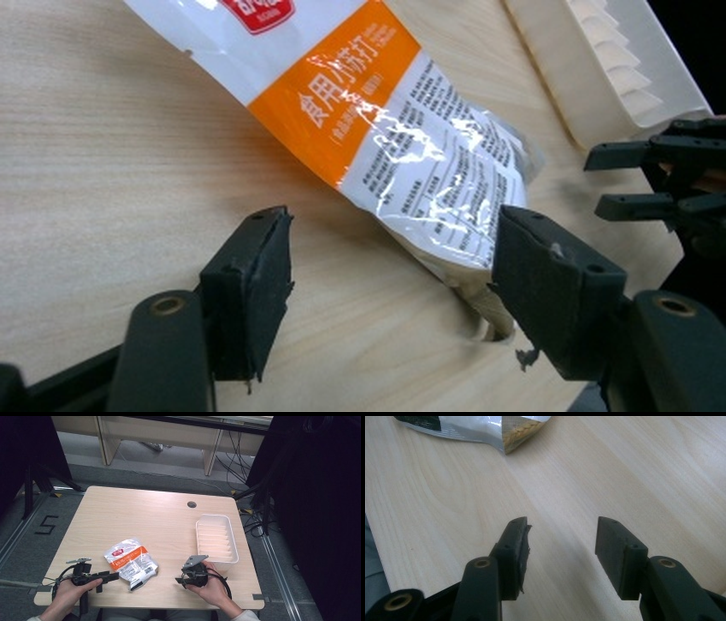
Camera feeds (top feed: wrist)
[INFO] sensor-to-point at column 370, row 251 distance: 15.9 centimeters
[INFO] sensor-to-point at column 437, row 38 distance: 25.4 centimeters
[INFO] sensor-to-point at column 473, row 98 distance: 25.2 centimeters
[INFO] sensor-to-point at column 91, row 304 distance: 10.4 centimeters
